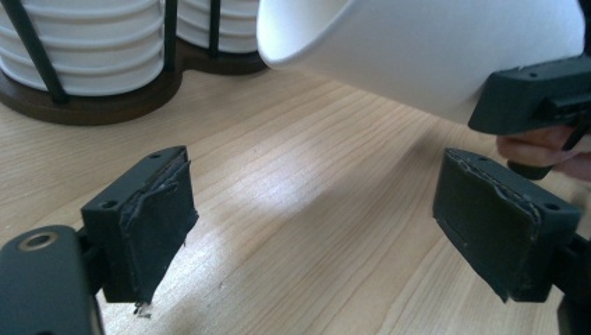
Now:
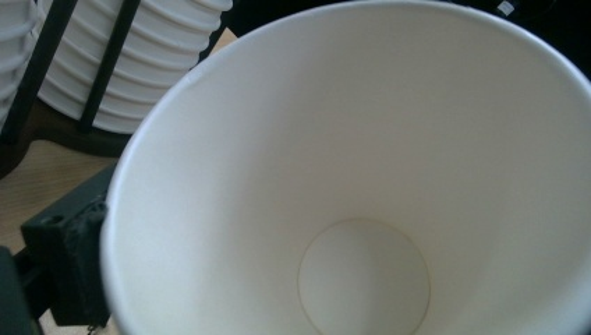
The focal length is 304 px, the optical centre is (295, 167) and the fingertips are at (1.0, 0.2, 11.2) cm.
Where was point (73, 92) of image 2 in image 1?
[199, 24]
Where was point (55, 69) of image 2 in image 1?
[182, 7]
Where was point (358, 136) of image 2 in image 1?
out of view
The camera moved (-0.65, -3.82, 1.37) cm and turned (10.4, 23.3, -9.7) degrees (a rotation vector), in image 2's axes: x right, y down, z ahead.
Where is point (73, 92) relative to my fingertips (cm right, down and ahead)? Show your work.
Same point in image 1: (199, 24)
Lens distortion: small
Without the rotation = (199, 24) rotated by (-10.4, -23.3, 9.7) degrees = (77, 37)
Parallax in y = 37 − 92 = -55 px
Pixels from centre = 37 − 167 = -130 px
Depth = (focal length × move down − pixels from centre × move ahead) / parallax = (304 × (-3.82) − (-130) × 1.37) / (-55) = (-1161.28 − (-178.1)) / (-55) = -983.18 / (-55) = 17.9 cm
Right of the camera ≈ -13.3 cm
Down from the camera ≈ -4.5 cm
From the fingertips = (right, down, depth) − fingertips = (-13.3, -4.5, 17.9) − (1.0, 0.2, 11.2) = (-14.3, -4.7, 6.7) cm
If I closed now, would that point be between the fingertips? no
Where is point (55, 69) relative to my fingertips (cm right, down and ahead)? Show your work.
Same point in image 1: (182, 7)
Lens distortion: small
Without the rotation = (182, 7) rotated by (-10.4, -23.3, 9.7) degrees = (59, 12)
Parallax in y = 12 − 69 = -57 px
Pixels from centre = 12 − 167 = -155 px
Depth = (focal length × move down − pixels from centre × move ahead) / parallax = (304 × (-3.82) − (-155) × 1.37) / (-57) = (-1161.28 − (-212.35)) / (-57) = -948.93 / (-57) = 16.6 cm
Right of the camera ≈ -13.3 cm
Down from the camera ≈ -5.4 cm
From the fingertips = (right, down, depth) − fingertips = (-13.3, -5.4, 16.6) − (1.0, 0.2, 11.2) = (-14.3, -5.6, 5.4) cm
If I closed now, would that point be between the fingertips? no
